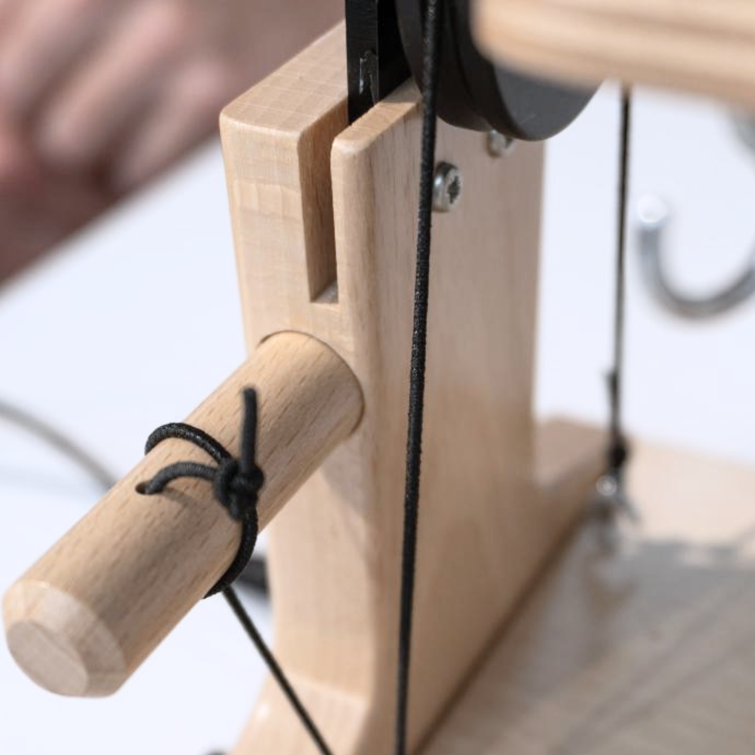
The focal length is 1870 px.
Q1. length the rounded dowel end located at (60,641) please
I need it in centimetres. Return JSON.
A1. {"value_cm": 2.0}

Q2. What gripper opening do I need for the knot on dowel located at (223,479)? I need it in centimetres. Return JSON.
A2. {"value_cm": 2.0}

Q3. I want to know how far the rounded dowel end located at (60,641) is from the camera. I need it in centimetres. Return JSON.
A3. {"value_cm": 25.4}

